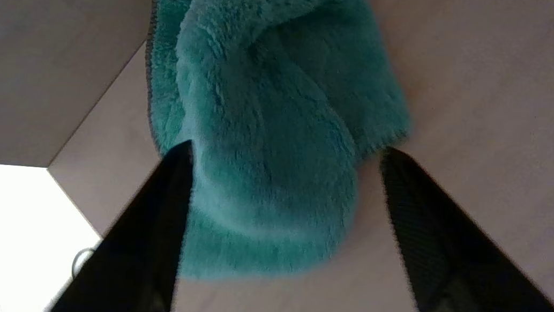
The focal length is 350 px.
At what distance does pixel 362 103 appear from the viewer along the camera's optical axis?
18.6cm

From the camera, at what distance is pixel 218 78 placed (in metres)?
0.137

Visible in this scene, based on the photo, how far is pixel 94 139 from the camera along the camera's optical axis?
22.6 cm

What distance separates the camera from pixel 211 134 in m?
0.135

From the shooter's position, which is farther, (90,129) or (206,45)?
(90,129)

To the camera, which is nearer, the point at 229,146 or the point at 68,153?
the point at 229,146

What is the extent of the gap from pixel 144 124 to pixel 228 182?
0.349 feet

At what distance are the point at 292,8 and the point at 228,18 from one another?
3.1 centimetres

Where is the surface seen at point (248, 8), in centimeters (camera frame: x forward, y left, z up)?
(14.4, 1.2, 6.0)

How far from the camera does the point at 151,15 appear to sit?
19.6 cm

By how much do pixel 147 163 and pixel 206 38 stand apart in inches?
4.28

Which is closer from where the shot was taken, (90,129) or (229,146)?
(229,146)

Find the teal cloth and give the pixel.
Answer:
(266, 131)

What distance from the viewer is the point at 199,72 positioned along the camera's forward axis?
136mm

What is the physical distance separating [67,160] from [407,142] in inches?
8.59

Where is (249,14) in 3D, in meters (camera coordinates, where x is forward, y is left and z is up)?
(0.144, 0.012, 0.058)

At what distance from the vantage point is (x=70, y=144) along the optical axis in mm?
230

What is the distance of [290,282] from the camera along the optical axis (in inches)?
7.82
